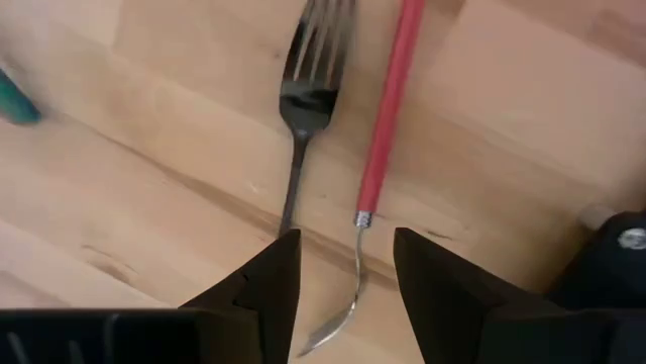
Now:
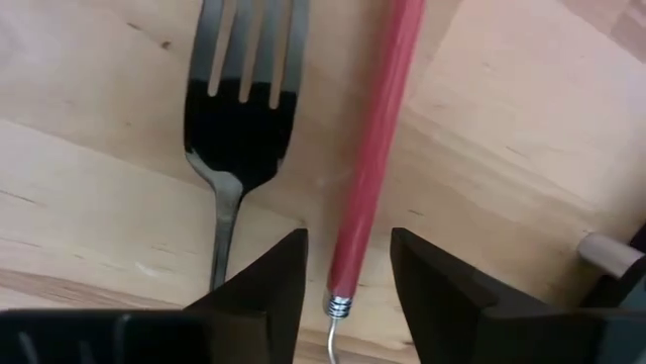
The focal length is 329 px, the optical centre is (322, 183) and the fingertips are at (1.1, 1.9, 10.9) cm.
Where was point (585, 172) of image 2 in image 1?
[578, 150]
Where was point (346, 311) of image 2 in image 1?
[369, 223]
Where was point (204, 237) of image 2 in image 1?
[285, 168]
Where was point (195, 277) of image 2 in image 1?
[278, 194]
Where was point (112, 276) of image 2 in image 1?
[235, 189]
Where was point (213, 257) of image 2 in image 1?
[289, 181]
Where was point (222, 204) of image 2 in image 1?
[297, 147]
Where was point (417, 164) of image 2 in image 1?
[428, 132]
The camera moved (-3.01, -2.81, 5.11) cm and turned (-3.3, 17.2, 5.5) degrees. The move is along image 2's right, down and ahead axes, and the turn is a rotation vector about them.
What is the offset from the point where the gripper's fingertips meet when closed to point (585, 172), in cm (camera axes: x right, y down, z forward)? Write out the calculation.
In image 1: (578, 150)
Lens distortion: small
Corrected for the turn = (578, 150) rotated by (3.3, -17.2, -5.5) degrees = (443, 121)
Shift in x = 443 − 585 = -142 px
Pixels from centre = 443 − 322 = 121 px
Depth = (focal length × move right − pixels from centre × move ahead) / shift = (329 × (-3.01) − 121 × 5.11) / (-142) = (-990.29 − 618.31) / (-142) = -1608.6 / (-142) = 11.3 cm
Right of the camera ≈ 9.2 cm
Down from the camera ≈ -0.4 cm
From the fingertips = (right, down, depth) − fingertips = (9.2, -0.4, 11.3) − (1.1, 1.9, 10.9) = (8.1, -2.3, 0.4) cm
If I closed now, would that point be between the fingertips? no
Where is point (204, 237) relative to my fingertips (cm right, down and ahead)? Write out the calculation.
In image 1: (285, 168)
Lens distortion: small
Corrected for the turn = (285, 168) rotated by (3.3, -17.2, -5.5) degrees = (175, 156)
Shift in y = 156 − 237 = -81 px
Pixels from centre = 156 − 183 = -27 px
Depth = (focal length × move down − pixels from centre × move ahead) / shift = (329 × (-2.81) − (-27) × 5.11) / (-81) = (-924.49 − (-137.97)) / (-81) = -786.52 / (-81) = 9.7 cm
Right of the camera = (x − centre x) × depth / focal length = (204 − 322) × 9.7 / 329 = -3.5 cm
Down from the camera = (y − centre y) × depth / focal length = (237 − 183) × 9.7 / 329 = 1.6 cm
From the fingertips = (right, down, depth) − fingertips = (-3.5, 1.6, 9.7) − (1.1, 1.9, 10.9) = (-4.6, -0.3, -1.2) cm
If I closed now, would that point be between the fingertips? maybe
